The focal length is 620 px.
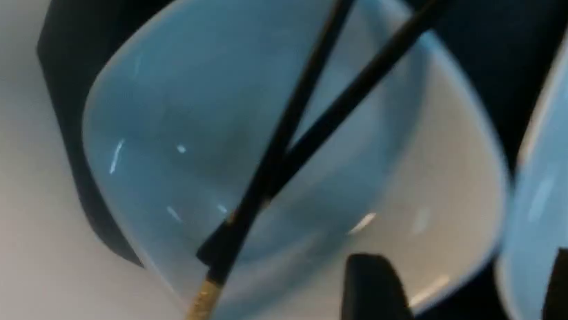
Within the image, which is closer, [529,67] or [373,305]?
[373,305]

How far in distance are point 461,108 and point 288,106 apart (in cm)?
6.3

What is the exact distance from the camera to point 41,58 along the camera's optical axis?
251mm

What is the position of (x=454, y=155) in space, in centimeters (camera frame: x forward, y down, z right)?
(22.5, -0.2, 6.0)

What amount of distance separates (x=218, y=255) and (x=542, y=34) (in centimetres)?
14.5

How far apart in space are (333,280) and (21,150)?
14.8 centimetres

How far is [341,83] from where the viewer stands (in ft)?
0.774

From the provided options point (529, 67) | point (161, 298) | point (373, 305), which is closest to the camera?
point (373, 305)

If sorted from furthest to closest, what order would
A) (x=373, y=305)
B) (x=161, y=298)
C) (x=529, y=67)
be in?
(x=161, y=298)
(x=529, y=67)
(x=373, y=305)

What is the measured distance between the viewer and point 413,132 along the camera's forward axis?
0.760 ft

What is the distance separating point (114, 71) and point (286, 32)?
6.6cm

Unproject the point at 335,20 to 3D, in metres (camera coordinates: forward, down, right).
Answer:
(0.227, -0.051, 0.019)

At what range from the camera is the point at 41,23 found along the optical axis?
0.261 metres

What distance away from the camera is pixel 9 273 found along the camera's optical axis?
28.7cm

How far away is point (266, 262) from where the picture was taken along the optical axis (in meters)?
0.256

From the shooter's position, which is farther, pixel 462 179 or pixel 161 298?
pixel 161 298

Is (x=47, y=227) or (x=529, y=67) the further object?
(x=47, y=227)

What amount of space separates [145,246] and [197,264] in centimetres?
2.3

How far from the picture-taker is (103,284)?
276 millimetres

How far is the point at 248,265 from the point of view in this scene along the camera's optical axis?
0.258 m

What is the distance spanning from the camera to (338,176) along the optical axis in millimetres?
244

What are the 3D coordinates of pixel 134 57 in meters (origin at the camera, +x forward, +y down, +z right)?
(0.229, -0.038, -0.056)

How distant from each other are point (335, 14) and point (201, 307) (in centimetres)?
12.7
